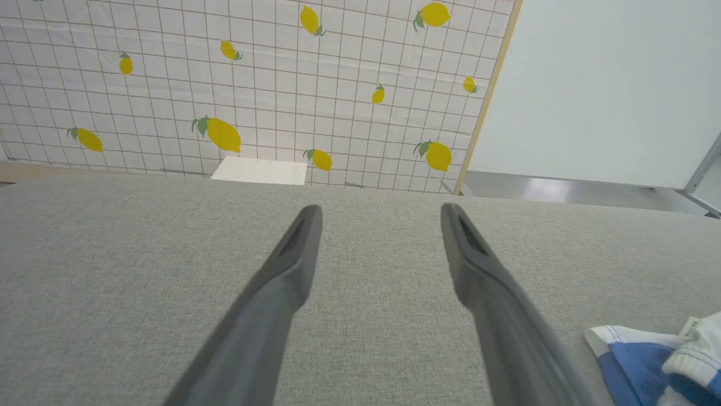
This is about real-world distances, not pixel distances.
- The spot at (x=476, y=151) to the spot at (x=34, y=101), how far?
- The distance is about 49.3 inches.
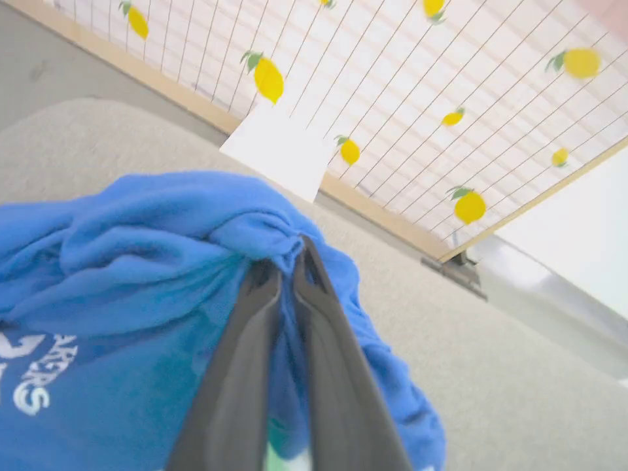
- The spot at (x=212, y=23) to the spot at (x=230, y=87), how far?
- The distance is about 5.6 inches.
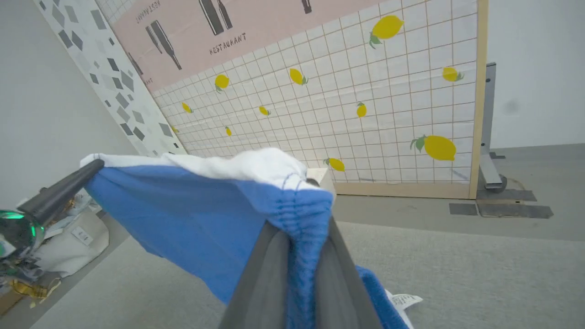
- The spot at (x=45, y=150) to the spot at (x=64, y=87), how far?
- The distance is about 15.3 inches.
